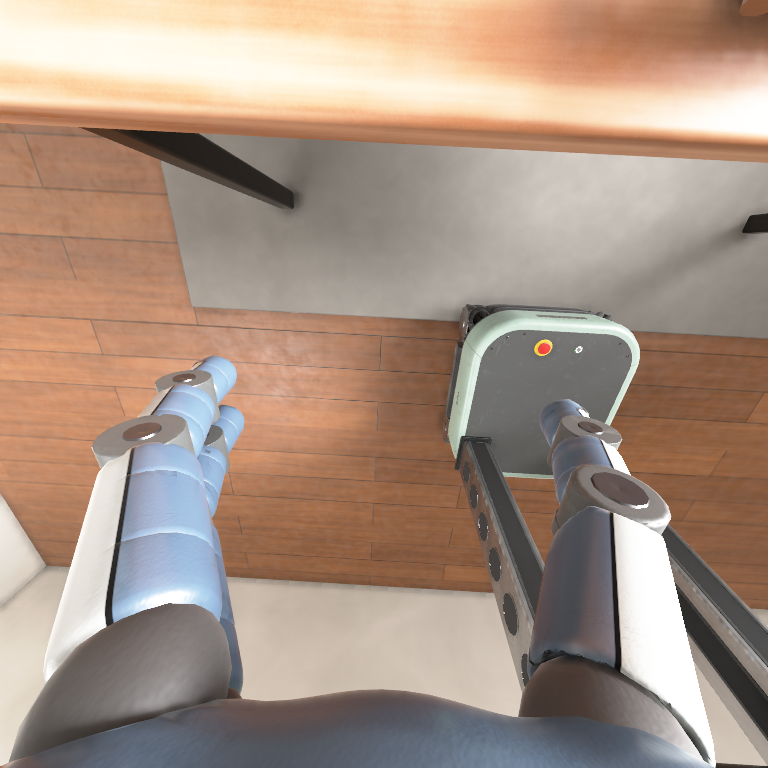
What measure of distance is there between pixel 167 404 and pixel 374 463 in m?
1.31

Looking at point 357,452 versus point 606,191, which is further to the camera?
point 357,452

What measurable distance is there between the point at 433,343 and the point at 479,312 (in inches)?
8.63

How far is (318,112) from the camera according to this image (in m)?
0.22

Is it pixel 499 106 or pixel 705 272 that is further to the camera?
pixel 705 272

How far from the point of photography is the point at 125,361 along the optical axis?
1.17 metres

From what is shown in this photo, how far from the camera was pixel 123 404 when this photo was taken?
125.1 cm

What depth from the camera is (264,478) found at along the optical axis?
139.6 centimetres

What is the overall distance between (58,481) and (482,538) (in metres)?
1.98

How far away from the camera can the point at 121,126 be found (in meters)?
0.25

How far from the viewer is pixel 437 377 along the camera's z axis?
1.16m

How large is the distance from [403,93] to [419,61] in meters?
0.02

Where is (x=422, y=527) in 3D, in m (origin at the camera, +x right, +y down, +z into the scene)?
(0.197, 0.734, 1.498)

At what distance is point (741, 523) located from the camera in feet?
4.68

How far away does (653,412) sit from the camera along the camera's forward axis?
119.5 cm

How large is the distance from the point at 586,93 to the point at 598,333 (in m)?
0.74

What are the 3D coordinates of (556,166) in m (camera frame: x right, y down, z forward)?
(0.506, -0.638, 0.859)

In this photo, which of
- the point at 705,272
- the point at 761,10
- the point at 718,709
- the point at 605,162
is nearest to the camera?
the point at 761,10

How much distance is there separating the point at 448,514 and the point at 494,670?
2.393 ft

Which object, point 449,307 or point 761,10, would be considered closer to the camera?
point 761,10

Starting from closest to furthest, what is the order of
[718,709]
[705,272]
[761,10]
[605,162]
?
[761,10]
[605,162]
[705,272]
[718,709]

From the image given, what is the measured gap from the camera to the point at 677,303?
1.00 meters

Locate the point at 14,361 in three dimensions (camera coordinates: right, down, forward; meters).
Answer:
(-1.494, -0.091, 1.184)
